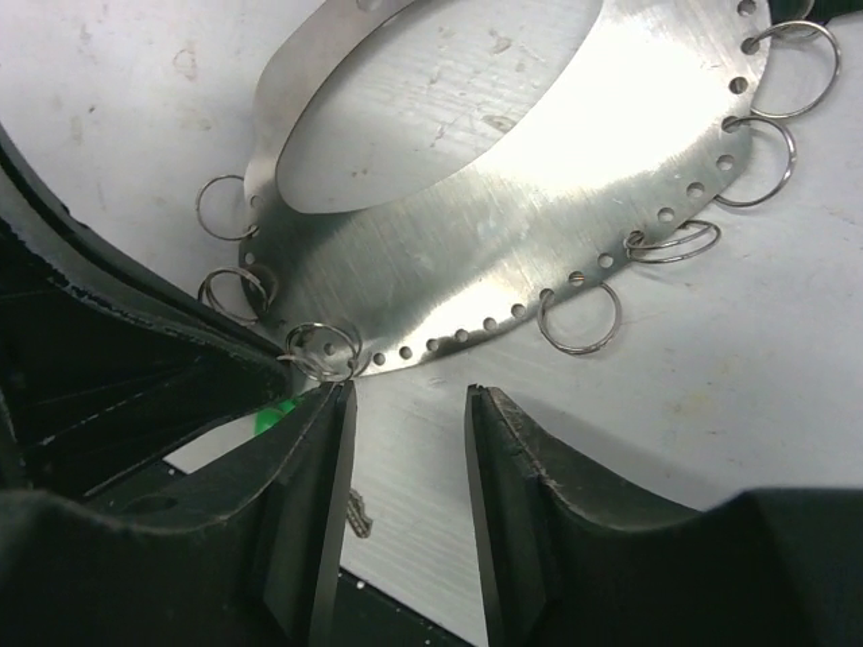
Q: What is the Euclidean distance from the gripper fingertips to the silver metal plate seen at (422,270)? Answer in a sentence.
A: Distance from the claw tips to the silver metal plate seen at (422,270) is estimated at 4.9 cm.
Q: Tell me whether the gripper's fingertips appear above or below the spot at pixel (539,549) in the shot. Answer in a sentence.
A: In the shot, the gripper's fingertips are above the spot at pixel (539,549).
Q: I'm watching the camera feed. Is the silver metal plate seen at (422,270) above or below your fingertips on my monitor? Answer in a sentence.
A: In the image, the silver metal plate seen at (422,270) is above the fingertips.
